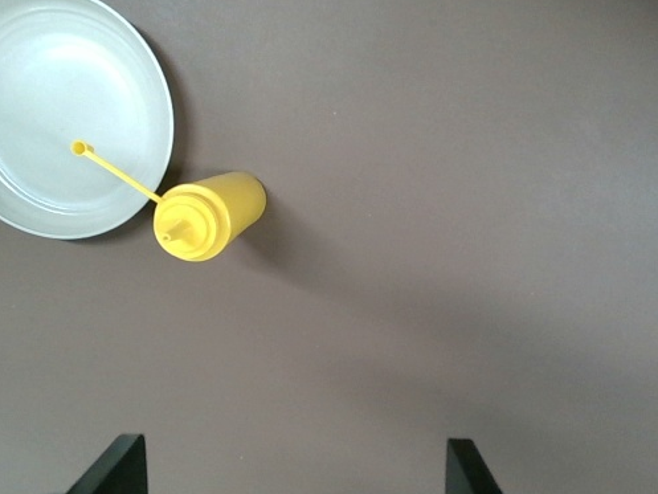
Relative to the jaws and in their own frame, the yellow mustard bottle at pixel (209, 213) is 2.4 inches left, 2.8 inches up and 5.9 inches forward.
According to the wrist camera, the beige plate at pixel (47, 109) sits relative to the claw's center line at 6.2 inches up.
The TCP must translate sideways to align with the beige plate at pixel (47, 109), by 9.0 inches left.
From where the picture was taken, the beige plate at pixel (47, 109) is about 16.9 inches away.
